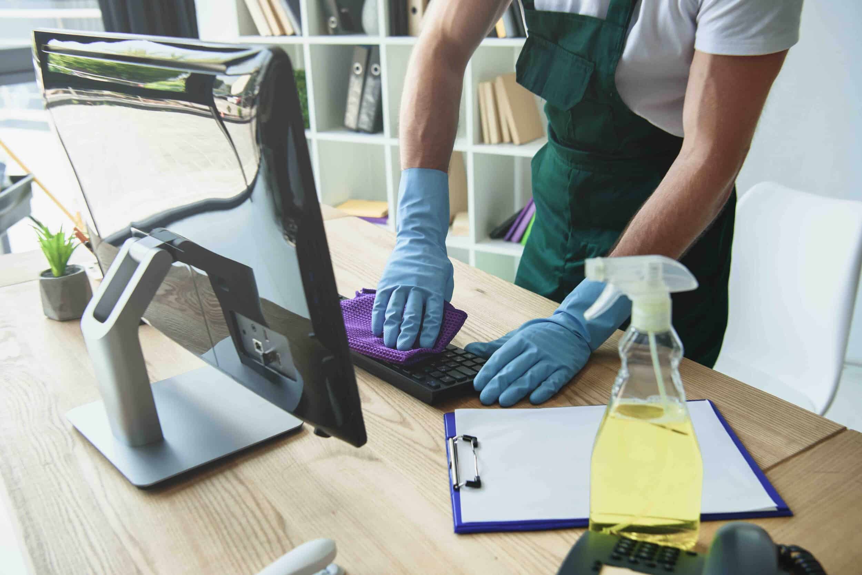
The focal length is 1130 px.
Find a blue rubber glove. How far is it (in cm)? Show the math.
Location: (416, 264)
Endpoints: (402, 350), (428, 170)
Size in the image = sqrt((428 - 402)^2 + (350 - 170)^2) = 182 px
Actual size: about 24.3 cm
Depth = focal length * actual size / size in the image = 1130 * 24.3 / 182 = 150.9 cm
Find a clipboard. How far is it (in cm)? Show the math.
Location: (479, 482)
Endpoints: (451, 474), (771, 484)
Size in the image = sqrt((771 - 451)^2 + (484 - 474)^2) = 320 px
Actual size: about 31.2 cm
Depth = focal length * actual size / size in the image = 1130 * 31.2 / 320 = 110.2 cm
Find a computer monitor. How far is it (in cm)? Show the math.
Location: (199, 247)
Endpoints: (147, 37), (244, 443)
Size in the image = sqrt((244 - 147)^2 + (443 - 37)^2) = 417 px
Actual size: about 39.4 cm
Depth = focal length * actual size / size in the image = 1130 * 39.4 / 417 = 106.8 cm
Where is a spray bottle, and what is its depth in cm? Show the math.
Location: (645, 413)
Endpoints: (640, 256), (653, 542)
Size in the image = sqrt((653 - 640)^2 + (542 - 256)^2) = 286 px
Actual size: about 23.5 cm
Depth = focal length * actual size / size in the image = 1130 * 23.5 / 286 = 92.8 cm
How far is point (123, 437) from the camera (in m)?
1.17
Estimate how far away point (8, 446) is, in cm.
120.6
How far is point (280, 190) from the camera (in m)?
0.93
